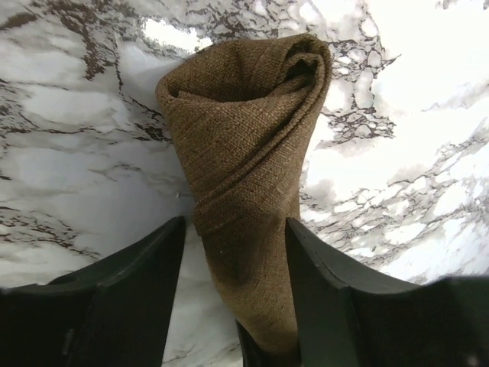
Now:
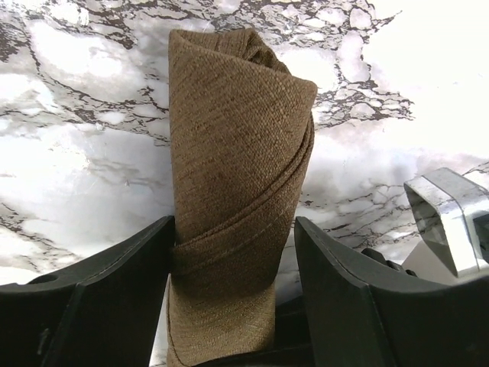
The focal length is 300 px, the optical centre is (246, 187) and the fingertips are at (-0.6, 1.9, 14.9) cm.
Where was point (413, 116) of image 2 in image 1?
[394, 135]
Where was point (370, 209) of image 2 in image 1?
[354, 209]
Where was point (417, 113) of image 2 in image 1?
[397, 133]
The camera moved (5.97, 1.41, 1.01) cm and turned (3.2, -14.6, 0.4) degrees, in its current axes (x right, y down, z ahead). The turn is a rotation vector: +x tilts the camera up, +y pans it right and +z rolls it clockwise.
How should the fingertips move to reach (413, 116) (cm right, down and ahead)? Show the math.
Match in image 1: (394, 135)
Lens distortion: small
With the camera's turn undone = (394, 135) rotated by (-3.2, 14.6, -0.4) degrees = (503, 143)
Shift in x = 503 - 413 = 90 px
Pixels from centre = 503 - 246 = 257 px
Depth = (focal length * move right - pixels from centre * move ahead) / shift = (300 * 5.97 - 257 * 1.01) / 90 = (1791 - 259.57) / 90 = 1531.43 / 90 = 17.0 cm
Right of the camera = (x - centre x) * depth / focal length = (413 - 246) * 17.0 / 300 = 9.5 cm
Down from the camera = (y - centre y) * depth / focal length = (116 - 187) * 17.0 / 300 = -4.0 cm
Offset = (right, down, depth) - fingertips = (9.5, -4.0, 17.0) - (-0.6, 1.9, 14.9) = (10.1, -5.9, 2.1) cm
Would the fingertips close on that exact spot? no
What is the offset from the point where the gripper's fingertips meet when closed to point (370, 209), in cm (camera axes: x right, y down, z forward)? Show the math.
Match in image 1: (354, 209)
Lens distortion: small
With the camera's turn undone = (354, 209) rotated by (-3.2, 14.6, -0.4) degrees = (453, 229)
Shift in x = 453 - 370 = 83 px
Pixels from centre = 453 - 246 = 207 px
Depth = (focal length * move right - pixels from centre * move ahead) / shift = (300 * 5.97 - 207 * 1.01) / 83 = (1791 - 209.07) / 83 = 1581.93 / 83 = 19.1 cm
Right of the camera = (x - centre x) * depth / focal length = (370 - 246) * 19.1 / 300 = 7.9 cm
Down from the camera = (y - centre y) * depth / focal length = (209 - 187) * 19.1 / 300 = 1.4 cm
Offset = (right, down, depth) - fingertips = (7.9, 1.4, 19.1) - (-0.6, 1.9, 14.9) = (8.5, -0.5, 4.2) cm
Would the fingertips close on that exact spot? no
